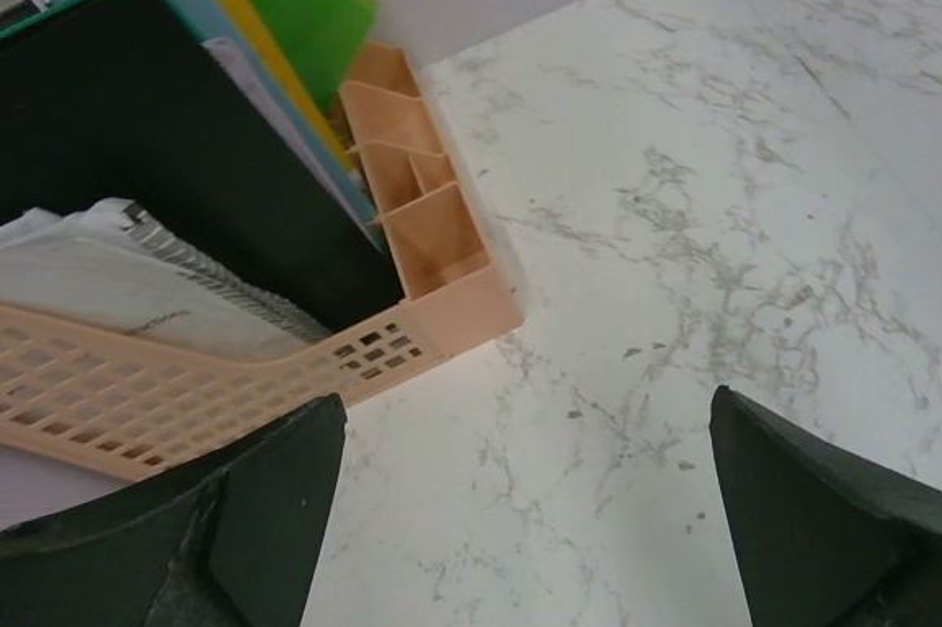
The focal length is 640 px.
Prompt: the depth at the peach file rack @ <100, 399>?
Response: about 39.4 centimeters

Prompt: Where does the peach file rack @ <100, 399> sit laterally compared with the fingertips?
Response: left 26.6 centimeters

